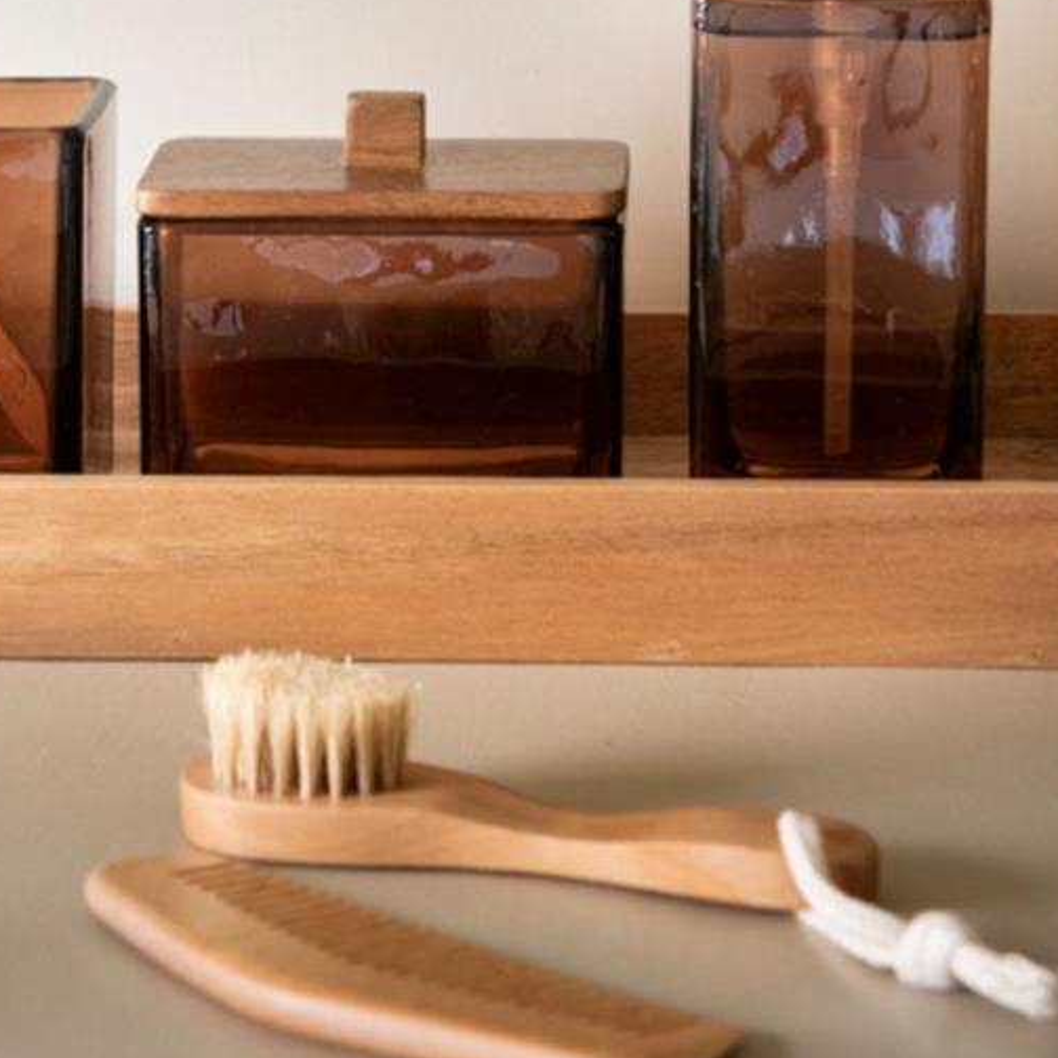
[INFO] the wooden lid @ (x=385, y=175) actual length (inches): 4.2
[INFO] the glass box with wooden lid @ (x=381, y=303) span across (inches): 4.2
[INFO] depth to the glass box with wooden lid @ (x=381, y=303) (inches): 40.0
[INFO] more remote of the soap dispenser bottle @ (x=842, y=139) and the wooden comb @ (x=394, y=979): soap dispenser bottle
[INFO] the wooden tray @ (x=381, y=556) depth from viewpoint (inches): 38.6
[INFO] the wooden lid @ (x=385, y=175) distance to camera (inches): 40.4
